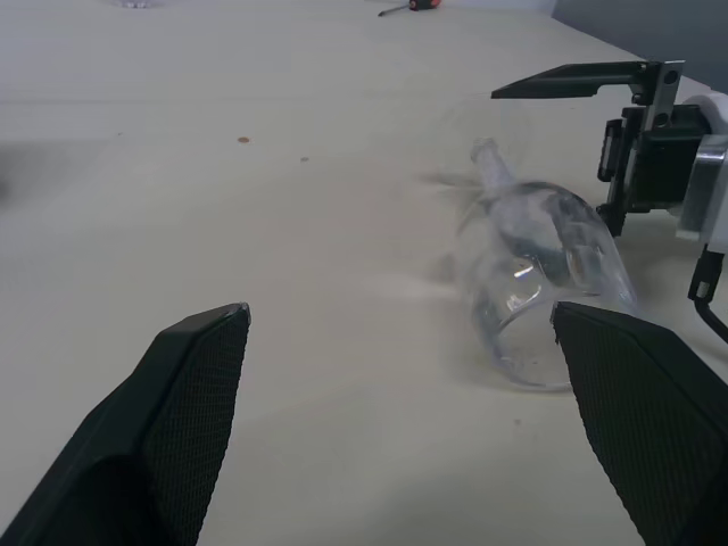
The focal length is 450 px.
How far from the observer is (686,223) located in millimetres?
208

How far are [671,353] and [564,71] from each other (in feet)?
0.660

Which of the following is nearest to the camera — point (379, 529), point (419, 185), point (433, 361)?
point (379, 529)

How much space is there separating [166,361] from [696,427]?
0.252 ft

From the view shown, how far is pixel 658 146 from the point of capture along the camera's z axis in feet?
0.689

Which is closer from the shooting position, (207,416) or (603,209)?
(207,416)

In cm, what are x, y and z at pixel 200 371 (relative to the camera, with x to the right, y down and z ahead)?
(-2.7, 1.6, 7.3)

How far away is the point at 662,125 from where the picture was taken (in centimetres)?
21.5

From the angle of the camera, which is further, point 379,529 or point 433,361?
point 433,361

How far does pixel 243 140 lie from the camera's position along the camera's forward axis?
1.065 feet

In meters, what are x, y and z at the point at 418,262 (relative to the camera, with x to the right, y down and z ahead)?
(0.029, -0.008, 0.251)

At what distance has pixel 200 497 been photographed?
0.072 m

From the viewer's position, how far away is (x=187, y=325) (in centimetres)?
8.2

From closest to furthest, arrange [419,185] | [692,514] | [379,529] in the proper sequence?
1. [692,514]
2. [379,529]
3. [419,185]

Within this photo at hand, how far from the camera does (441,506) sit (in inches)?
5.76

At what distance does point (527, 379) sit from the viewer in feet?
0.639

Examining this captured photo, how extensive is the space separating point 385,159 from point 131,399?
295mm

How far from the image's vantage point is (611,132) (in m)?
0.241

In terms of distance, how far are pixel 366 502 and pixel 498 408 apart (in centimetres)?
7.0

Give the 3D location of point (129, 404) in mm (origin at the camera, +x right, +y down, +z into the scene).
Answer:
(-33, 18, 62)

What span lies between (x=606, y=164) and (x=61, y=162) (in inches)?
12.53
